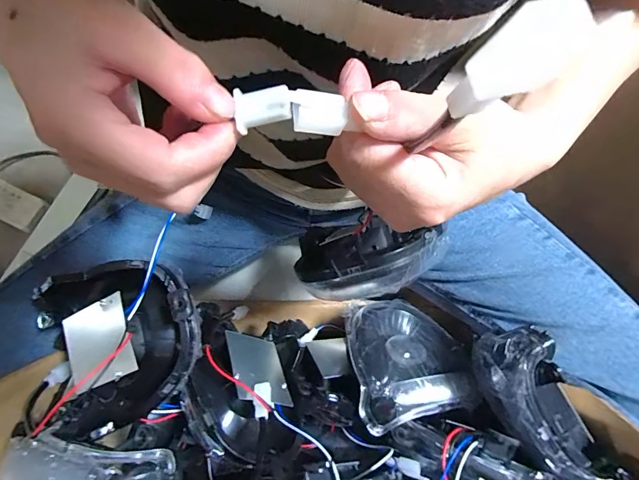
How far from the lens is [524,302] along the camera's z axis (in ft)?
1.210

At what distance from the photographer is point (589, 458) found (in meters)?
0.300

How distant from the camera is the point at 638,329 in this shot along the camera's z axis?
0.345 metres

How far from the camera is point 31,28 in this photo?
4.67 inches

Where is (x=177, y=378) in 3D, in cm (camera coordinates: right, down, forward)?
(-10.6, 10.3, 27.8)

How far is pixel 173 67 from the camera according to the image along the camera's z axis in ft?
0.421

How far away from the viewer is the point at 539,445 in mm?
303

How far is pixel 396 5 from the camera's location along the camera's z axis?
153 mm

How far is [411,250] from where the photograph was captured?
26.3cm

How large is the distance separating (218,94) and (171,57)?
0.064 ft

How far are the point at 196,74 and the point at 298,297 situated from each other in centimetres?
37.2

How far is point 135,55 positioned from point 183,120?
34 millimetres

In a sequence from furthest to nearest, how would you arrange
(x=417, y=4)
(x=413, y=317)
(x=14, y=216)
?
1. (x=14, y=216)
2. (x=413, y=317)
3. (x=417, y=4)

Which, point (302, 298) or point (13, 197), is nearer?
point (302, 298)

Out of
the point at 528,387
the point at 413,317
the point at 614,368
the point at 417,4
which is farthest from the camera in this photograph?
the point at 413,317

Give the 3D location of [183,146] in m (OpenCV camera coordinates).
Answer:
(-0.047, -0.032, 0.130)

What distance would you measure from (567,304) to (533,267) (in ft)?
0.135

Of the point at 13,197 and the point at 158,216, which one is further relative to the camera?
the point at 13,197

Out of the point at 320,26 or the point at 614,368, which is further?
the point at 614,368

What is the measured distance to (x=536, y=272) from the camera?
1.223ft

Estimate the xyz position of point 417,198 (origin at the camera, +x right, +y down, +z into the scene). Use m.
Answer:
(0.038, -0.016, 0.154)

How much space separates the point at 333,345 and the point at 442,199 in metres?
0.328
